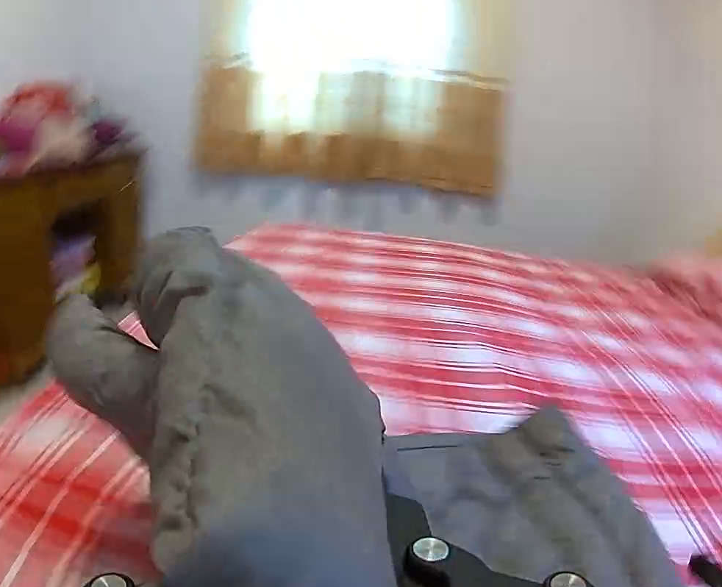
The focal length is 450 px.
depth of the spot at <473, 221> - 7.6 feet
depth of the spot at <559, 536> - 1.0 feet
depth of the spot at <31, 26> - 5.3 feet
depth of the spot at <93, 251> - 6.5 feet
